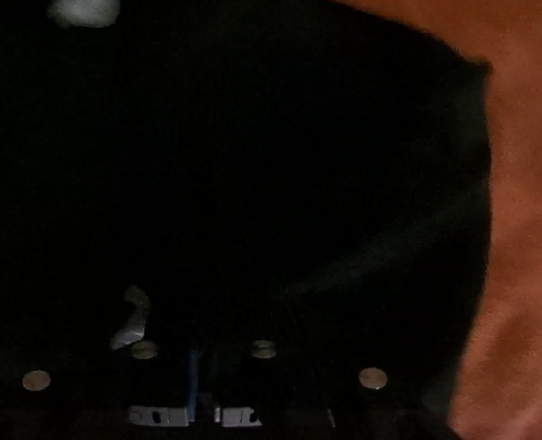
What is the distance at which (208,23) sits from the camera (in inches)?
5.97

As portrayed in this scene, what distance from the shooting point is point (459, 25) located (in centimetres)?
16.1

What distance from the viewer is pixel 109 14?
0.14 meters

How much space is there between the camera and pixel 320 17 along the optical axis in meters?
0.16

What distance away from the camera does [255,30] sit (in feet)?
0.51

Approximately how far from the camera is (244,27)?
154 mm

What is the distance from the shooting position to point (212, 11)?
152 millimetres
